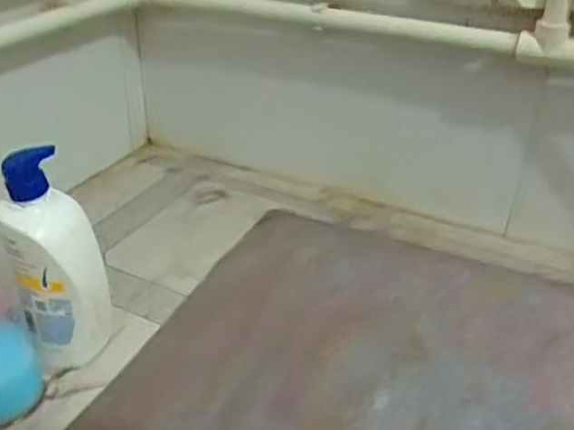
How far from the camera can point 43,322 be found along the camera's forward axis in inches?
24.66

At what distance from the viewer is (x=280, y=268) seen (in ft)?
2.700

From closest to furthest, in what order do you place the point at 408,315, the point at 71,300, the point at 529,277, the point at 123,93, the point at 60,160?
the point at 71,300, the point at 408,315, the point at 529,277, the point at 123,93, the point at 60,160

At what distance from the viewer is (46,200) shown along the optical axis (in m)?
0.593

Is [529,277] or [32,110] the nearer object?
[529,277]

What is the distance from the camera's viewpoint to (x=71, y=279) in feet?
1.953

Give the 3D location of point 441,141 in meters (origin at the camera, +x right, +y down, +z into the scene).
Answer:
(0.218, -0.104, 0.890)

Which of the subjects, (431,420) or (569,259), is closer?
(431,420)

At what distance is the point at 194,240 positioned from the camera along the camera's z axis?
35.14 inches

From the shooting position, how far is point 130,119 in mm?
1098

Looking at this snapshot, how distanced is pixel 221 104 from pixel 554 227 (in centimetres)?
61.9

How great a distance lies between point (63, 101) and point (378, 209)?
579 millimetres

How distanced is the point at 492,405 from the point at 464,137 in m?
0.374

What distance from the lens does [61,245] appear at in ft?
1.935

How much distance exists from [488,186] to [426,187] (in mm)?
107

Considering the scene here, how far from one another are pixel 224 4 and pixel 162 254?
36.9cm

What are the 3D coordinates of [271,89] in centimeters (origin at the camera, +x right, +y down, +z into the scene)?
(-2.7, -21.6, 107.7)

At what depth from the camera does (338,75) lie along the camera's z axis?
37.12 inches

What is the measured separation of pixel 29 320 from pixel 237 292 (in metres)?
0.244

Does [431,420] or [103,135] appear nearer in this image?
[431,420]

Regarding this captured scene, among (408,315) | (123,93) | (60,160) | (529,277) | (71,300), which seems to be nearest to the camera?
(71,300)

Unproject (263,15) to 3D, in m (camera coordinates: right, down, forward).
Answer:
(-0.034, -0.285, 0.892)

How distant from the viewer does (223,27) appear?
0.961 metres
